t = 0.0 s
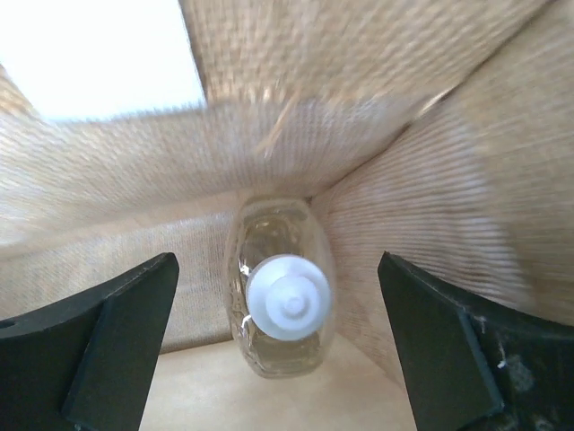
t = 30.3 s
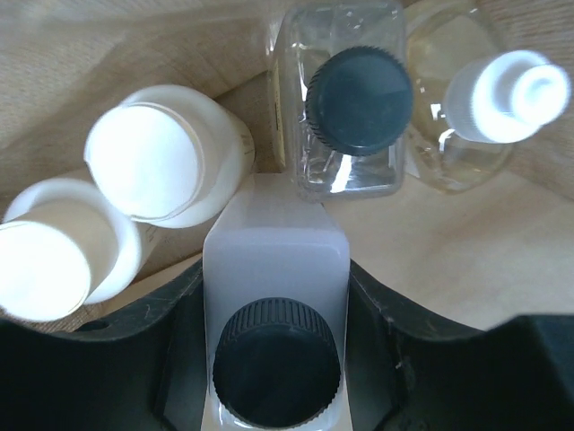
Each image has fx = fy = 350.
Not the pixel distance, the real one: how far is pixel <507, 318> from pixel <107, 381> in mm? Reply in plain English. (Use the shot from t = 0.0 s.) That's roughly 101 mm.
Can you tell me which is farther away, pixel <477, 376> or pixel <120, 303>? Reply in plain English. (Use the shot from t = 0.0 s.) Pixel <120, 303> is the farther one.
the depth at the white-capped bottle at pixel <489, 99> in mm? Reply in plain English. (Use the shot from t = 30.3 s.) It's roughly 117 mm from the lens.
